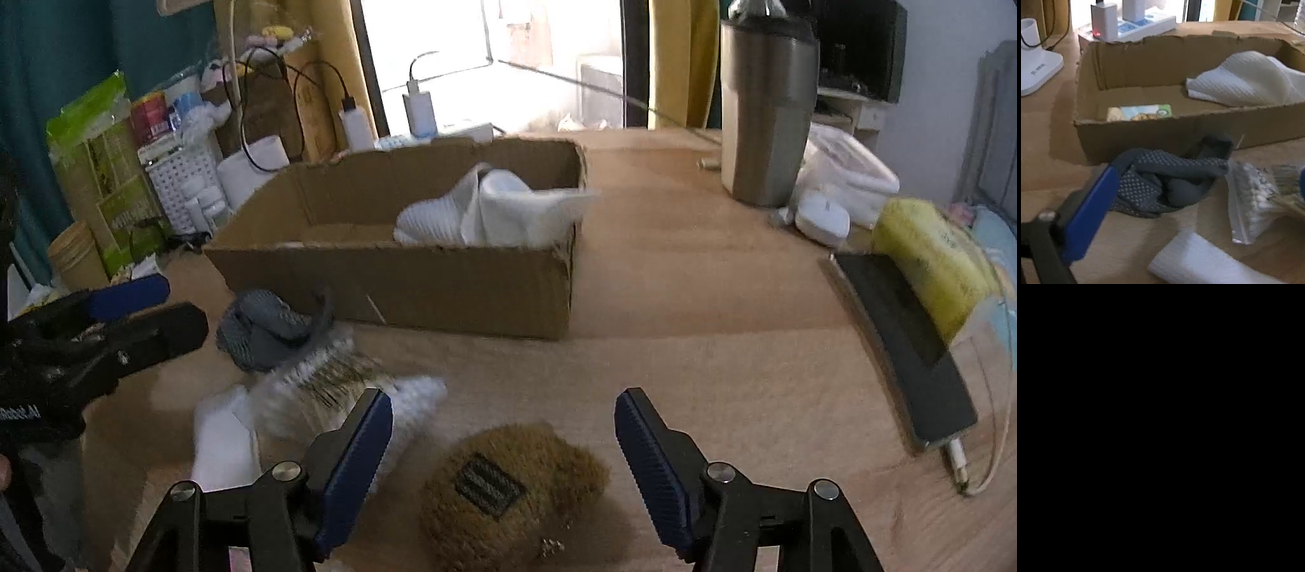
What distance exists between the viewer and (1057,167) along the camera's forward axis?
215 mm

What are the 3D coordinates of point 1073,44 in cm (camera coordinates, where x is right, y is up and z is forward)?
(-16.8, 16.6, 37.6)

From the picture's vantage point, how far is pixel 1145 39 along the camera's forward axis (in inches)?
9.58

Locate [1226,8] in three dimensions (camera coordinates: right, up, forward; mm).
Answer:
(271, 595, 887)

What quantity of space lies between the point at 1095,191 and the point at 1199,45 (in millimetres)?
222

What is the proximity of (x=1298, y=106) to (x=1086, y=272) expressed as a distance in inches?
8.83

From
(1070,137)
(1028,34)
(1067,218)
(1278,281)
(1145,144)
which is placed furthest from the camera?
(1028,34)

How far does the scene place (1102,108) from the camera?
26.1cm

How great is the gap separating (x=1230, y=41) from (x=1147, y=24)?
0.182 meters

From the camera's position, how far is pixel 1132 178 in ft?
0.575

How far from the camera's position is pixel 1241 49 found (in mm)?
266

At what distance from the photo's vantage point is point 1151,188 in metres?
0.178

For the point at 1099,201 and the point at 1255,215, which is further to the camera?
the point at 1255,215

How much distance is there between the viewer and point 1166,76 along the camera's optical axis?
0.280 m

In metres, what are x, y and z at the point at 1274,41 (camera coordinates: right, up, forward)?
(0.146, 0.132, 0.262)

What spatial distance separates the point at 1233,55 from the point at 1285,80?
3.25 inches

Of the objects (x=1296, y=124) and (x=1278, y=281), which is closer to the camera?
(x=1278, y=281)

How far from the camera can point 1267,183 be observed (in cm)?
16.5

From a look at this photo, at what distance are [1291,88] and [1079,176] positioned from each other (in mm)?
225

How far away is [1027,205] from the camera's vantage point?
18.5cm

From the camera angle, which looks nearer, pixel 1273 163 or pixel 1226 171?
pixel 1226 171

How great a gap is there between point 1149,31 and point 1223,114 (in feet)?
0.920

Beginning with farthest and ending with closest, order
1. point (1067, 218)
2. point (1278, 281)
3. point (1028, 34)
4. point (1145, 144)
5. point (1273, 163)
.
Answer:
point (1028, 34), point (1273, 163), point (1145, 144), point (1278, 281), point (1067, 218)
